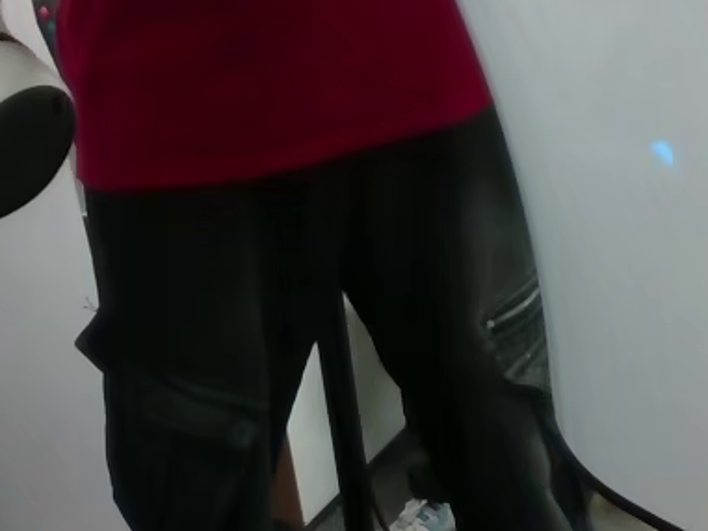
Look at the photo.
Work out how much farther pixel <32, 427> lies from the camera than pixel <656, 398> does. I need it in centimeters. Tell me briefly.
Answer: 118.6 cm, approximately.
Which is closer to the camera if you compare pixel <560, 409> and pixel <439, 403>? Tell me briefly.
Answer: Pixel <560, 409>, it seems.
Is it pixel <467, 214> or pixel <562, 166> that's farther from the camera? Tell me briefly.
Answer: Farther: pixel <467, 214>
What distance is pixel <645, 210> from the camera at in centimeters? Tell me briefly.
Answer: 27.3 cm.
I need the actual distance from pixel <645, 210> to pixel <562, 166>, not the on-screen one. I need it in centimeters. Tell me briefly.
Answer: 2.7 cm or so.
